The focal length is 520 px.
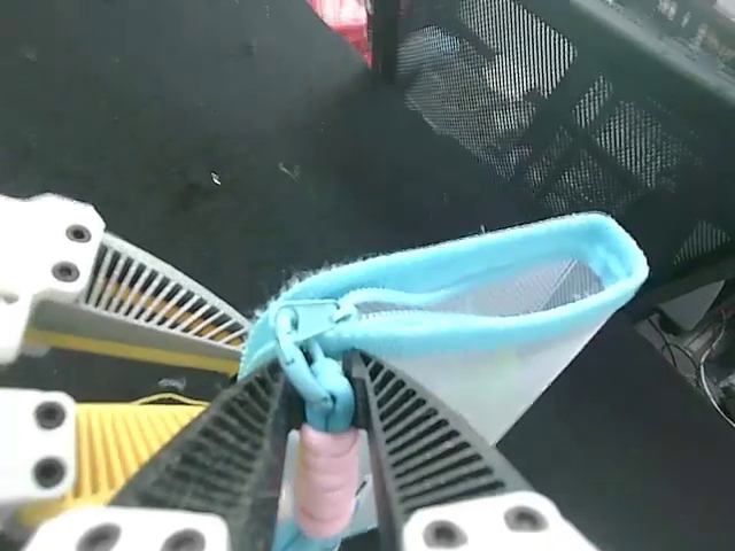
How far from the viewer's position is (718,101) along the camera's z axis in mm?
361

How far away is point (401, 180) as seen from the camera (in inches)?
18.34

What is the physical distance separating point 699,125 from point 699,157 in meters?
0.026

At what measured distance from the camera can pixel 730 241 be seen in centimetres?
40.9

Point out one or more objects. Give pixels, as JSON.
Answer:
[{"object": "raised blue-trimmed white mesh pouch", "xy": [494, 333]}]

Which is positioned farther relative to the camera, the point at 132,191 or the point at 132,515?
the point at 132,191

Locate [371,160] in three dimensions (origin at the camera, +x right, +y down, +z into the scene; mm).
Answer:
(9, -99, 470)

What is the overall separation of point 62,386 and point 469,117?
0.420 m

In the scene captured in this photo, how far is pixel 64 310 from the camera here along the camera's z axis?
12.3 centimetres

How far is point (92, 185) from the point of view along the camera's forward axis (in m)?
0.369

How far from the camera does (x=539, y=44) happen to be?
43.1 cm

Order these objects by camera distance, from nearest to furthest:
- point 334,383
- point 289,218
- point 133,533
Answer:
point 133,533
point 334,383
point 289,218

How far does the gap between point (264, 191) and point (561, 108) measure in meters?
0.263

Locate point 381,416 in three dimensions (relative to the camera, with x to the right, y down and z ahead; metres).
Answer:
(0.004, 0.029, 0.105)

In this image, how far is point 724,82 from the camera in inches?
14.31

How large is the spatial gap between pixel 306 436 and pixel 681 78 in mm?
386

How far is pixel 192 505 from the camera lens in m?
0.076

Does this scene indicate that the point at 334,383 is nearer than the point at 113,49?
Yes
